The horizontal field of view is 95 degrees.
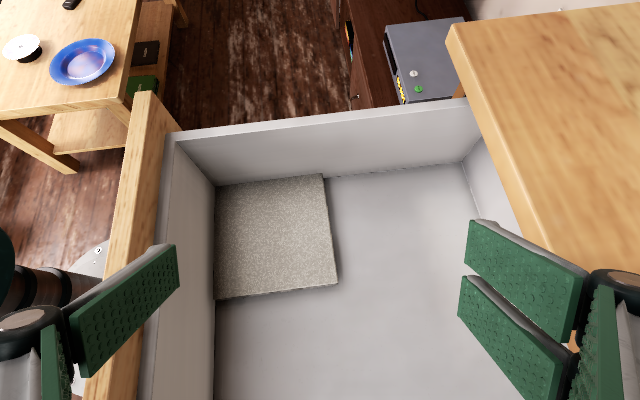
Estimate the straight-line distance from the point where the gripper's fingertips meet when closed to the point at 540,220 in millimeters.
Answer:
157

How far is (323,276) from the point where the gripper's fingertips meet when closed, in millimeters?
190

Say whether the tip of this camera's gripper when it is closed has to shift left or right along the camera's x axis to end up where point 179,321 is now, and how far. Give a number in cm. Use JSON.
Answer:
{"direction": "left", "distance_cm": 13.0}

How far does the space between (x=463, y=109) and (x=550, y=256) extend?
0.244 metres

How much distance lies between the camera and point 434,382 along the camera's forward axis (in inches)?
12.68

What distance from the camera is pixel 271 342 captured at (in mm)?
344

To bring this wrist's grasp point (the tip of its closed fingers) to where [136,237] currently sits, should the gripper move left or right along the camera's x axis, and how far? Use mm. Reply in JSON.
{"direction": "left", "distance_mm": 152}

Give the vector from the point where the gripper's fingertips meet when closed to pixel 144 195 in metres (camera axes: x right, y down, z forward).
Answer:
(-0.156, -0.043, 0.091)

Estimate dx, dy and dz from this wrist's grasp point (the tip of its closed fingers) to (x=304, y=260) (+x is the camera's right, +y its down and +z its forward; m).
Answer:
(-0.019, 0.035, 0.190)

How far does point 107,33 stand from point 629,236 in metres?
1.456

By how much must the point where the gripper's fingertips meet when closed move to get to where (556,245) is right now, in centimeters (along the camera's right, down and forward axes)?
(15.7, -0.9, 2.5)

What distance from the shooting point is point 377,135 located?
344 millimetres

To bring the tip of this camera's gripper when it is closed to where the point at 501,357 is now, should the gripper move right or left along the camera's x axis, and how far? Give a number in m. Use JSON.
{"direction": "right", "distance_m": 0.083}

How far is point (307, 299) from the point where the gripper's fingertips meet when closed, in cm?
20.7

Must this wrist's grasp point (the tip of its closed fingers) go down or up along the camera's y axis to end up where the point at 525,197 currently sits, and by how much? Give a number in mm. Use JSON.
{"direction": "up", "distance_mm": 41}

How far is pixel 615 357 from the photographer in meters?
0.064

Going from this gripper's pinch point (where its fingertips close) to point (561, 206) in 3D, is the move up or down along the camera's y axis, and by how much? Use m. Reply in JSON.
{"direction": "up", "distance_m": 0.034}

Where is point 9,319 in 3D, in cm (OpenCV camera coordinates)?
(-10.3, 4.0, 9.8)

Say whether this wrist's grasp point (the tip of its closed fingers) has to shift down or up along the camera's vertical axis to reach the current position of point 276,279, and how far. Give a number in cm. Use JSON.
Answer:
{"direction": "down", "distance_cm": 5.6}

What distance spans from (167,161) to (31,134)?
1.299m
